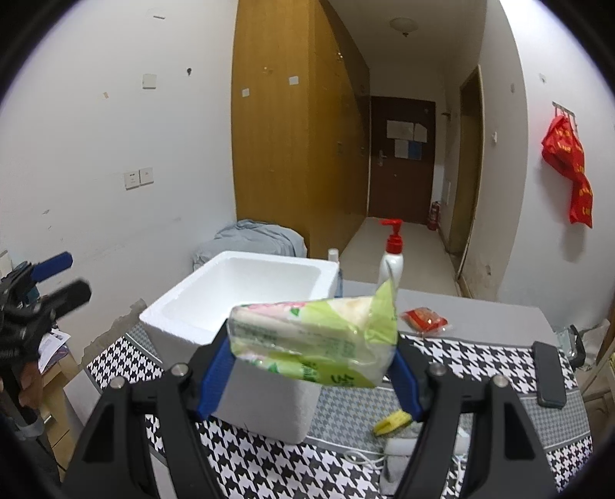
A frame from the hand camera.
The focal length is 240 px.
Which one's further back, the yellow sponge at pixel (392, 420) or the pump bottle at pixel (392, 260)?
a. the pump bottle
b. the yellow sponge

a

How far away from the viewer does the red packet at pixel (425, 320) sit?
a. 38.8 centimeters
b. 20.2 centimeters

a

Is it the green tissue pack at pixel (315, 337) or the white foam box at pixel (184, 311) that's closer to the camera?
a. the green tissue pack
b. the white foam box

a

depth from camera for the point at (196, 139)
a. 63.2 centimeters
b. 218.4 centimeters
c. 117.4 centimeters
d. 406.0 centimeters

c

